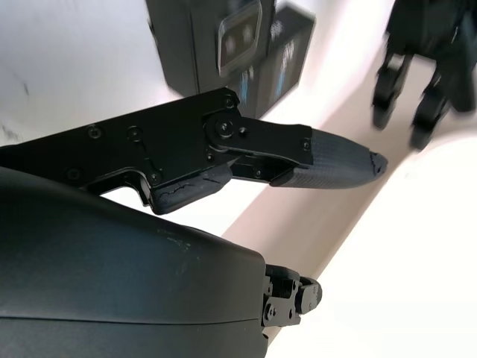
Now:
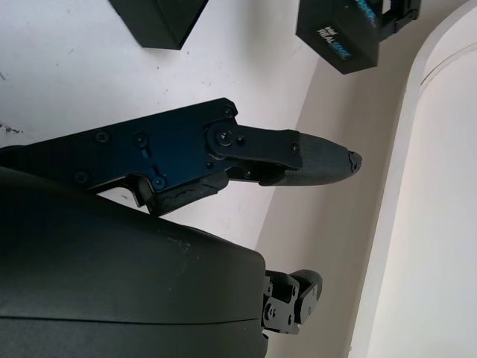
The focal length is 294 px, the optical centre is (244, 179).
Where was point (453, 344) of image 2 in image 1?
out of view
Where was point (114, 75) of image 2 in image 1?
[132, 106]
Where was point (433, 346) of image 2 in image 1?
out of view
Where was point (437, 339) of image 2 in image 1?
out of view
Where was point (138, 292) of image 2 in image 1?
on the gripper
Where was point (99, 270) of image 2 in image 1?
on the gripper
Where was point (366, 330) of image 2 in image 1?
out of view
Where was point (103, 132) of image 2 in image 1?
on the gripper
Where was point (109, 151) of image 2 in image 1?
on the gripper
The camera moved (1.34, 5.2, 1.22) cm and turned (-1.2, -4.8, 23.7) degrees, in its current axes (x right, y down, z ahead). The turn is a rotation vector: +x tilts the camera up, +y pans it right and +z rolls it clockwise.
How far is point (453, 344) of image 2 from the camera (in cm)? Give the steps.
In image 1: out of view, so can't triangulate
Depth by eye ~ 64.1 cm
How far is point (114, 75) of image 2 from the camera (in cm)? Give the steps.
In image 1: (132, 106)
Lens distortion: small
With the camera's turn undone = (132, 106) rotated by (1.2, 4.8, -23.7) degrees = (138, 147)
Shift in y = 147 - 75 = 72 px
Pixels from centre = 147 - 179 = -32 px
Depth = (focal length * move down - pixels from centre * move ahead) / shift = (294 * 5.2 - (-32) * 1.22) / 72 = (1528.8 - (-39.04)) / 72 = 1567.84 / 72 = 21.8 cm
